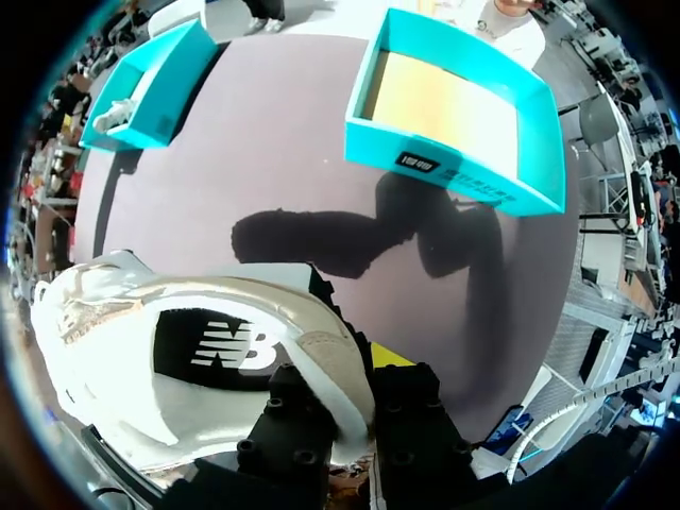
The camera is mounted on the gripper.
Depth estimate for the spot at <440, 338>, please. 398 mm.
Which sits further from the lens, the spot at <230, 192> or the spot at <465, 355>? The spot at <465, 355>.
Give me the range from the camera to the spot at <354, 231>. 367 mm.
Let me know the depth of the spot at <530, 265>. 396 mm.
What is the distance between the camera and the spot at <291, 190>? 353 mm.
